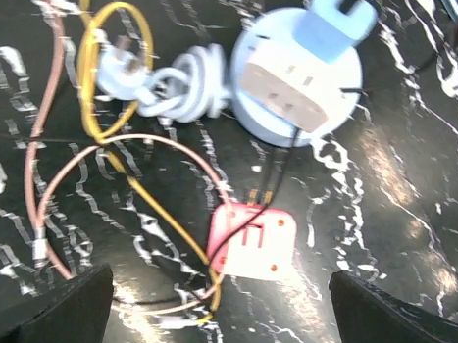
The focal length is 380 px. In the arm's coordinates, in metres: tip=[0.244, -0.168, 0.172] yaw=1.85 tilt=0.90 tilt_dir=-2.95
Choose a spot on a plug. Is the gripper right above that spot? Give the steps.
Plug: at (122, 73)
Where the gripper would land: (205, 254)
Gap right in the picture ≈ -0.063 m
Gap up in the picture ≈ 0.132 m
Picture right, in the arm's axes = (cos(yaw), sin(yaw)) = (cos(1.85), sin(1.85)) = (-0.276, 0.961)
Picture up, in the arm's axes = (-sin(yaw), cos(yaw)) = (-0.961, -0.276)
Move = gap right × picture right + gap up × picture up = -0.063 × (-0.276, 0.961) + 0.132 × (-0.961, -0.276) = (-0.109, -0.097) m
New position = tip + move = (0.244, -0.168) + (-0.109, -0.097) = (0.135, -0.265) m
Distance to move = √((-0.109)² + (-0.097)²) = 0.146 m
Lined up (within 0.02 m)? 0.146 ≥ 0.02, so no
